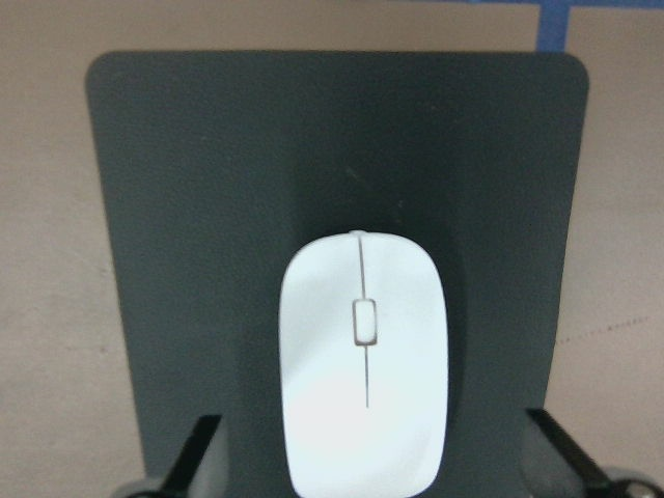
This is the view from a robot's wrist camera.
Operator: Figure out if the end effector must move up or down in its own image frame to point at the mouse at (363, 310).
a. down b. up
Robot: b
